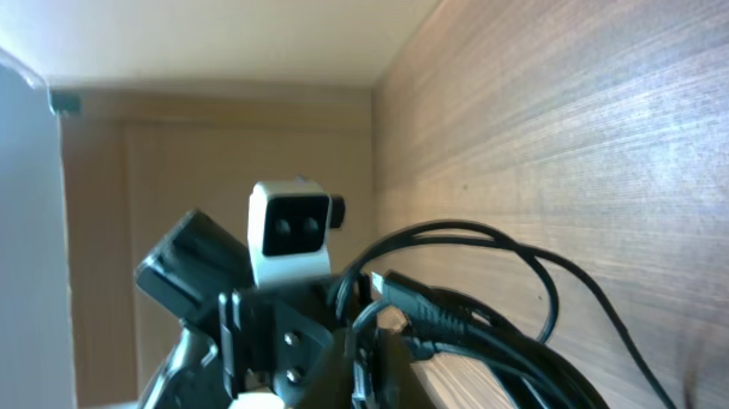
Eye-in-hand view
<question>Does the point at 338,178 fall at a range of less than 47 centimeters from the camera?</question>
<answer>No.</answer>
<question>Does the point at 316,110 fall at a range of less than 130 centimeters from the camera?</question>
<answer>Yes.</answer>
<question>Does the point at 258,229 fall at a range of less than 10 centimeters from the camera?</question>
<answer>No.</answer>
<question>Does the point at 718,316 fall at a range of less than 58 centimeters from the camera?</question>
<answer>Yes.</answer>
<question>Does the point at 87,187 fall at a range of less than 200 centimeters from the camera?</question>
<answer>Yes.</answer>
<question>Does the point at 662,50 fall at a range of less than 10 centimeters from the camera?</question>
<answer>No.</answer>
